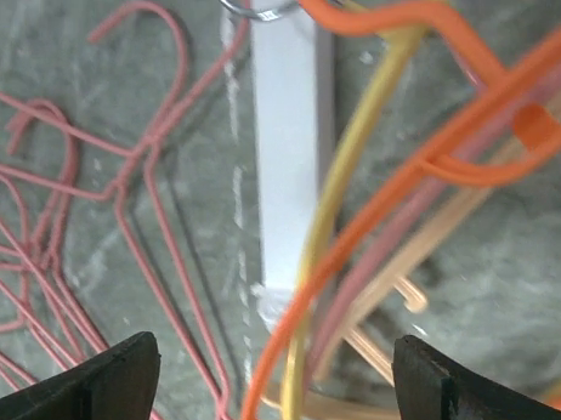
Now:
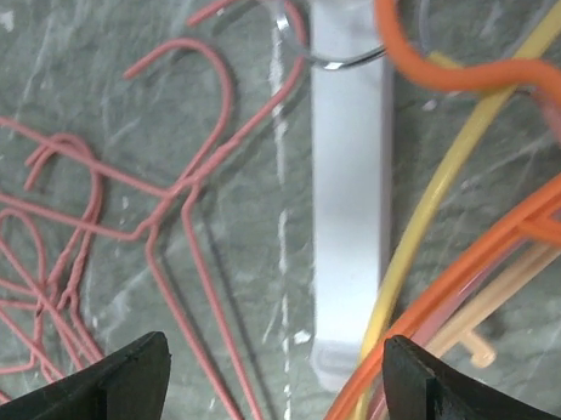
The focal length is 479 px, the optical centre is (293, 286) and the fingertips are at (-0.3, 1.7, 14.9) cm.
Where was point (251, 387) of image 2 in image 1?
[214, 339]
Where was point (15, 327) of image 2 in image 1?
[4, 287]
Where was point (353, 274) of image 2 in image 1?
[296, 228]
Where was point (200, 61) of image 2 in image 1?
[158, 22]
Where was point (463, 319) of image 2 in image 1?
[395, 266]
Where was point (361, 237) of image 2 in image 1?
[301, 192]
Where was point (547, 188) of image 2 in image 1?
[448, 127]
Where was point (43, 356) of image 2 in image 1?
[30, 315]
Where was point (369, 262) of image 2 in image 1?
[307, 215]
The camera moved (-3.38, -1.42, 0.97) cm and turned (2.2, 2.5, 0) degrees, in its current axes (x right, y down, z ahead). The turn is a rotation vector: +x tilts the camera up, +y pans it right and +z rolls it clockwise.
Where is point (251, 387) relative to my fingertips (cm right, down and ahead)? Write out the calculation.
Match in image 1: (214, 339)
Lens distortion: small
With the camera's turn undone = (214, 339) rotated by (-2.2, -2.5, 0) degrees = (192, 358)
Parallax in x = 192 - 251 = -59 px
Pixels from centre = 192 - 293 = -101 px
Depth = (focal length · move right - pixels from centre · move ahead) / parallax = (479 · (-3.38) - (-101) · 0.97) / (-59) = (-1619.02 - (-97.97)) / (-59) = -1521.05 / (-59) = 25.8 cm
Right of the camera = (x - centre x) · depth / focal length = (251 - 293) · 25.8 / 479 = -2.3 cm
Down from the camera = (y - centre y) · depth / focal length = (387 - 286) · 25.8 / 479 = 5.4 cm
Offset = (right, down, depth) - fingertips = (-2.3, 5.4, 25.8) - (-0.3, 1.7, 14.9) = (-2.0, 3.7, 10.9) cm
Would closing now pinch that exact spot? no
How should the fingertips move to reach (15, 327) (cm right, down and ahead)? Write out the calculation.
Match in image 1: (4, 287)
Lens distortion: small
With the camera's turn undone = (4, 287) rotated by (-2.2, -2.5, 0) degrees = (-26, 306)
Parallax in x = -26 - 15 = -41 px
Pixels from centre = -26 - 293 = -319 px
Depth = (focal length · move right - pixels from centre · move ahead) / parallax = (479 · (-3.38) - (-319) · 0.97) / (-41) = (-1619.02 - (-309.43)) / (-41) = -1309.59 / (-41) = 31.9 cm
Right of the camera ≈ -18.7 cm
Down from the camera ≈ 2.7 cm
Offset = (right, down, depth) - fingertips = (-18.7, 2.7, 31.9) - (-0.3, 1.7, 14.9) = (-18.4, 1.0, 17.0) cm
Would closing now pinch that exact spot? no
